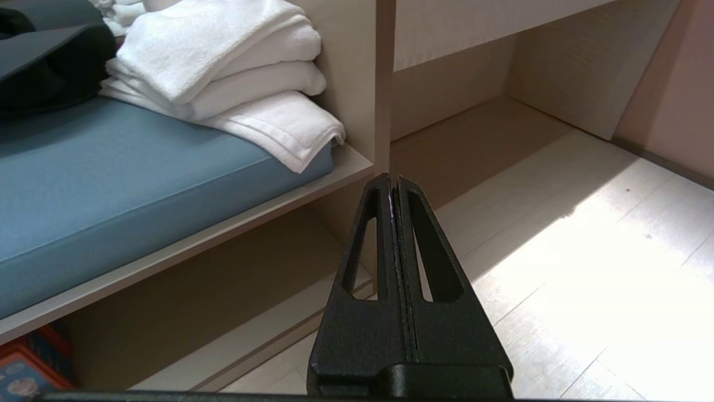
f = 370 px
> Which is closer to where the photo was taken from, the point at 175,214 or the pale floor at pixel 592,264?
The point at 175,214.
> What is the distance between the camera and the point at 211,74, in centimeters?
About 55.6 centimeters.
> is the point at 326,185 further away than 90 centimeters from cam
No.
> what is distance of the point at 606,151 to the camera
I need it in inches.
About 53.6 inches.
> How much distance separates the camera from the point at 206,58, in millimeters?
About 550 millimeters.
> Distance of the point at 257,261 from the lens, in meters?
About 0.962 meters.
